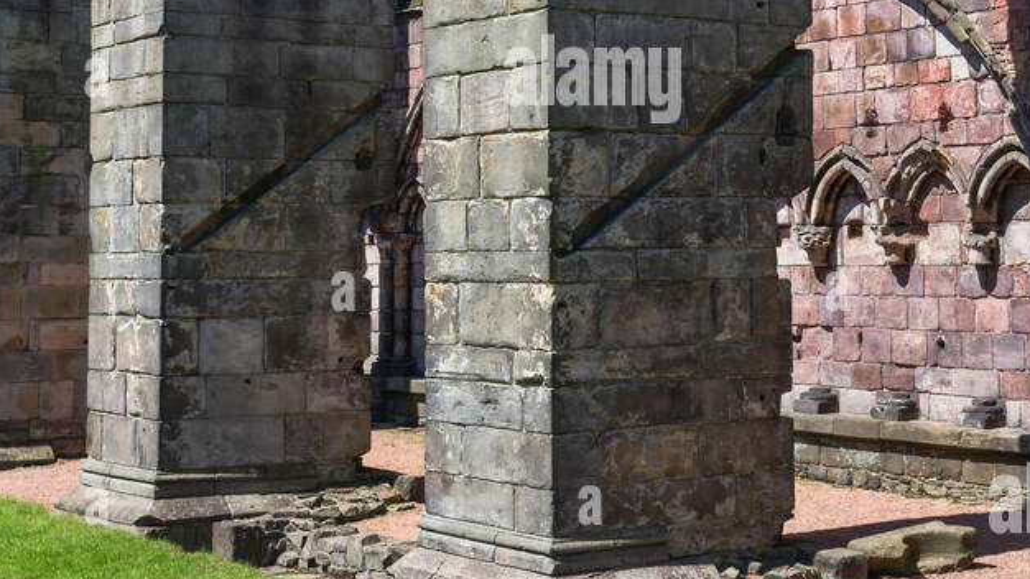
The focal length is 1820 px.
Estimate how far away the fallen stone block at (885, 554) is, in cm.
888.3
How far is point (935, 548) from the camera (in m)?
9.164
